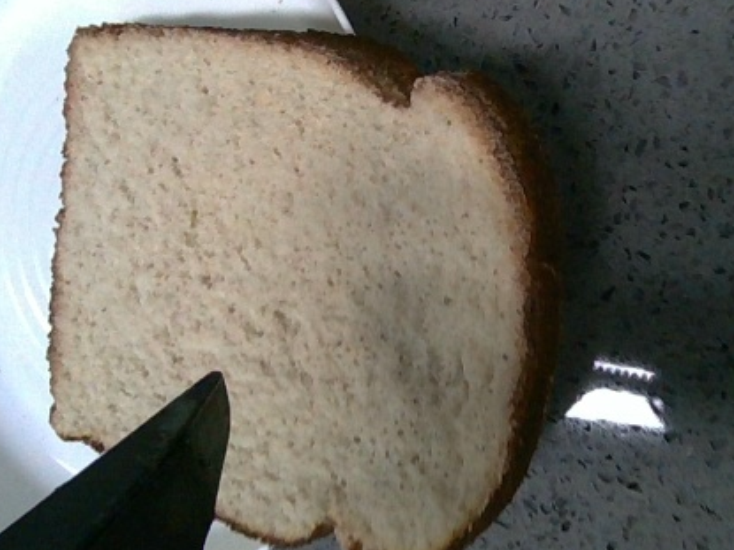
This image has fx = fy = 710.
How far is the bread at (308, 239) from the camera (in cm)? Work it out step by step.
Actual span ≈ 10.0 cm
Edge pixels: (288, 545), (323, 33)
Span in the image = sqrt((323 - 288)^2 + (545 - 33)^2) = 513 px
Distance from the camera = focal length * actual span / span in the image = 710 * 10.0 / 513 = 13.8 cm
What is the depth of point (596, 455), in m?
0.148
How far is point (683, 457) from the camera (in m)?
0.142
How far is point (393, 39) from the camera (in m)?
0.160
